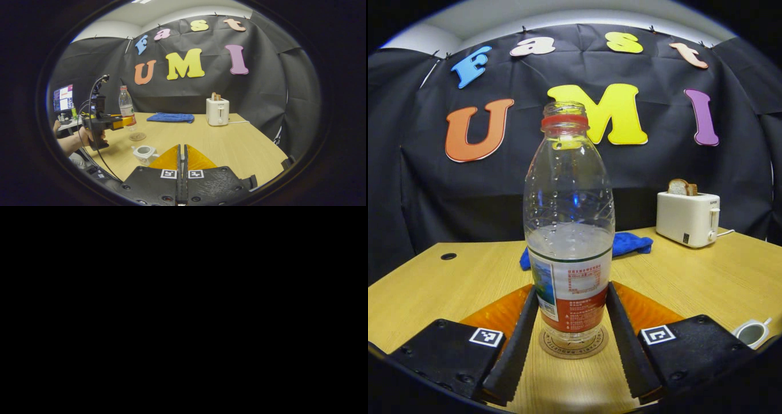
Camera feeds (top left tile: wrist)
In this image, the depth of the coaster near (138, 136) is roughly 394 millimeters.
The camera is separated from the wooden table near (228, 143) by 314 millimeters.
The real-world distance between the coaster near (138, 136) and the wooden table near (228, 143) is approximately 425 millimeters.
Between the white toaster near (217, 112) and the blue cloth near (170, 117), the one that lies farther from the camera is the blue cloth.
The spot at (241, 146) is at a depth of 273 millimeters.
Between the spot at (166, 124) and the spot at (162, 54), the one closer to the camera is the spot at (166, 124).
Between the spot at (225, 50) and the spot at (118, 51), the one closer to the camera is the spot at (225, 50).
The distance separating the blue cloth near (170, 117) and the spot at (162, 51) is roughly 785 millimeters.
